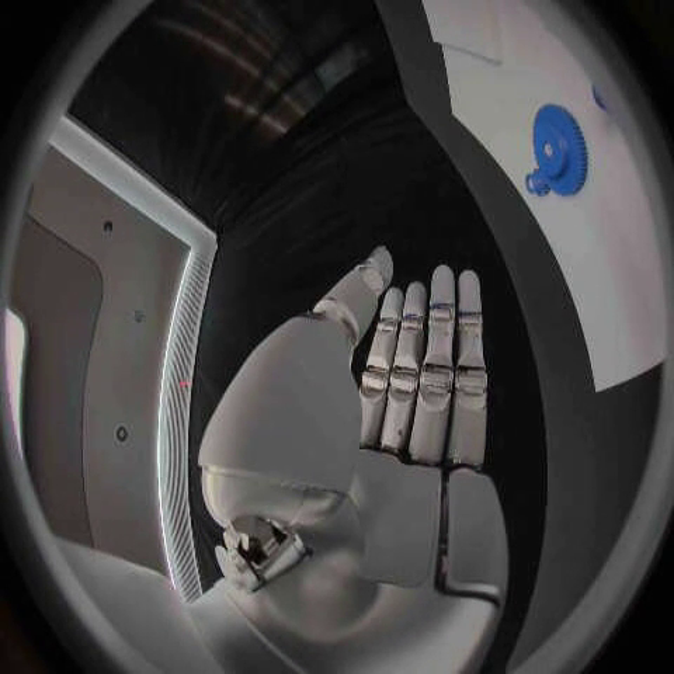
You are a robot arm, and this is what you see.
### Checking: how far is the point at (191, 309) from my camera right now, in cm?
131.5 cm

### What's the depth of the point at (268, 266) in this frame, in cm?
91.1 cm

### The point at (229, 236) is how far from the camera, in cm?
132.8 cm

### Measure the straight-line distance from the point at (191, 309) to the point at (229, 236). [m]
0.589 m

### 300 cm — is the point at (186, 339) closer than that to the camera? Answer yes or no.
Yes

